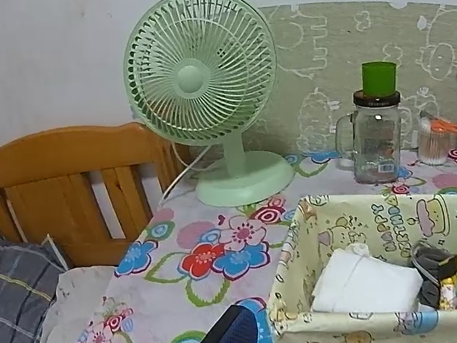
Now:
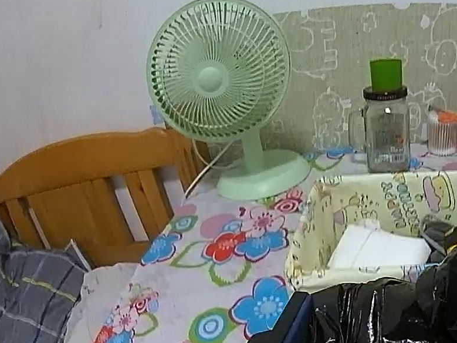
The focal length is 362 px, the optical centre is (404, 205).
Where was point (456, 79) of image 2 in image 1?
[450, 85]
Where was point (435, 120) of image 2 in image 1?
[427, 128]
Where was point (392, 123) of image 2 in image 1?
[382, 130]
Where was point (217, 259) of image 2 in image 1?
[194, 274]
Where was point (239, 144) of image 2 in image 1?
[219, 145]
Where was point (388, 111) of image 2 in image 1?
[378, 117]
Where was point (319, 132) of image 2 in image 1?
[304, 134]
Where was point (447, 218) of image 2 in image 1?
[440, 244]
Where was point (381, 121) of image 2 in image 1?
[370, 128]
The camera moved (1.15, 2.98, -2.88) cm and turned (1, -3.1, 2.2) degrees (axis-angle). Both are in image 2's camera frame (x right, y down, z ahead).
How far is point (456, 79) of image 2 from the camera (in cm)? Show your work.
In image 1: (450, 85)
Lens distortion: too large to triangulate
Depth ~ 68.7 cm
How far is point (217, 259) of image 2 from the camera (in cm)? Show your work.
In image 1: (194, 274)
Lens distortion: too large to triangulate
Depth ~ 41.9 cm
